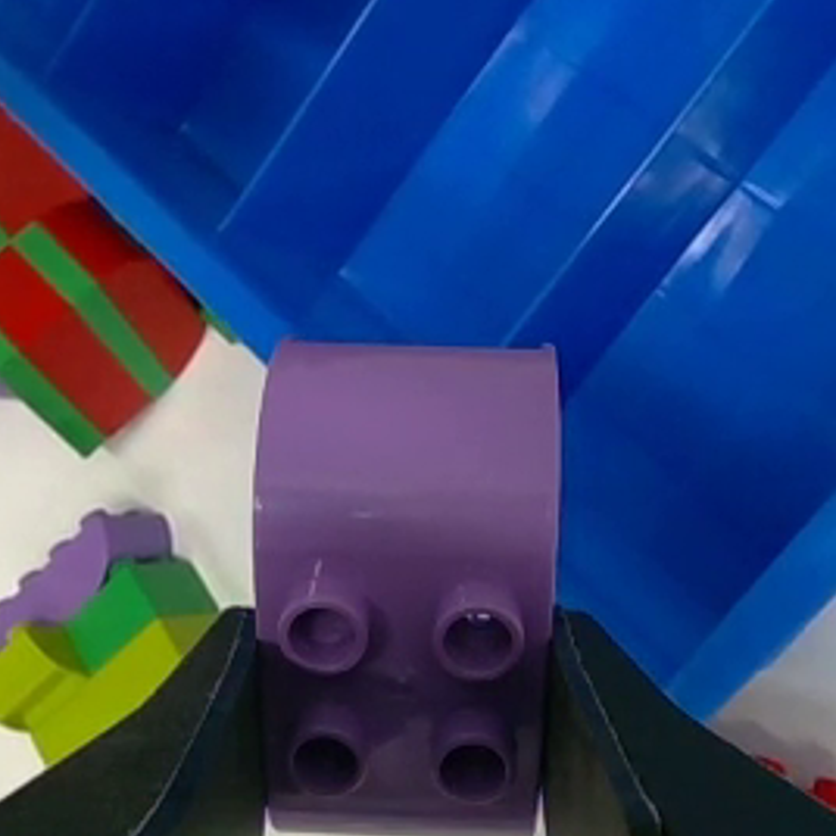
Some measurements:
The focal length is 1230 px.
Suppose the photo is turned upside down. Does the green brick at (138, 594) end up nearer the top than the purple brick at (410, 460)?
yes

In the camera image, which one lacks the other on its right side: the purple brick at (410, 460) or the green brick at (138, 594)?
the purple brick

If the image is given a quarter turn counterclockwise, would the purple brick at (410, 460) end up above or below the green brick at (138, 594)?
above

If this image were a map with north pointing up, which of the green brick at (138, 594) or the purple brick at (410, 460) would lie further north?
the purple brick

